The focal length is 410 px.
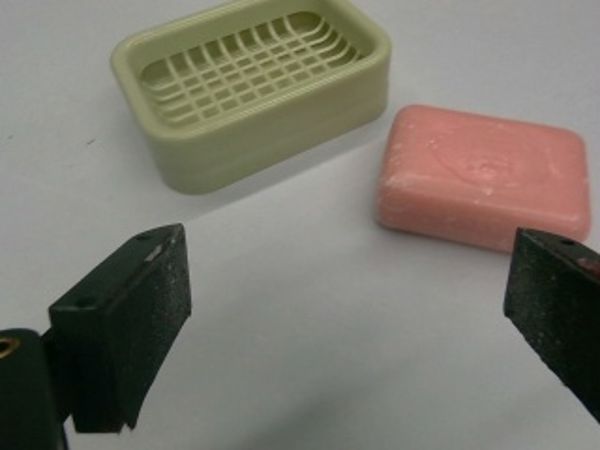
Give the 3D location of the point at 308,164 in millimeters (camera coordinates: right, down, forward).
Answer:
(4, -29, 194)

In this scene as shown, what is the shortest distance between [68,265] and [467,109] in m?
0.203

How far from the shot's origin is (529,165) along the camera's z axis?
15.1 centimetres

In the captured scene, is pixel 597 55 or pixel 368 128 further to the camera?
pixel 597 55

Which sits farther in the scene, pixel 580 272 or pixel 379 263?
pixel 379 263

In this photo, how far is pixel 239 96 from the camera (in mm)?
196

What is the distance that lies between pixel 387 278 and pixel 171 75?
5.83 inches

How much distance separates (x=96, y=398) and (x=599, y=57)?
28.9cm

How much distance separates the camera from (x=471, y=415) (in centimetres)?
13.4

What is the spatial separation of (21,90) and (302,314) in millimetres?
209

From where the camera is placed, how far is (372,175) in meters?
0.189

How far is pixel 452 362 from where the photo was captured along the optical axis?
0.469ft

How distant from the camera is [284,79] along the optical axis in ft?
0.662

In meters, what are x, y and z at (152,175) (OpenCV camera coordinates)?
(-0.070, -0.024, 0.195)

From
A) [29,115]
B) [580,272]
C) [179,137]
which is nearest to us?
[580,272]

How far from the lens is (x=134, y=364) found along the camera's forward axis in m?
0.069

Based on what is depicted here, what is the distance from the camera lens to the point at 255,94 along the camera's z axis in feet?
0.645

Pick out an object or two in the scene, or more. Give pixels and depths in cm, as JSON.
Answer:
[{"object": "soap", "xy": [482, 175], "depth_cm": 14.9}, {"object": "dish", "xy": [252, 87], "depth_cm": 19.9}]
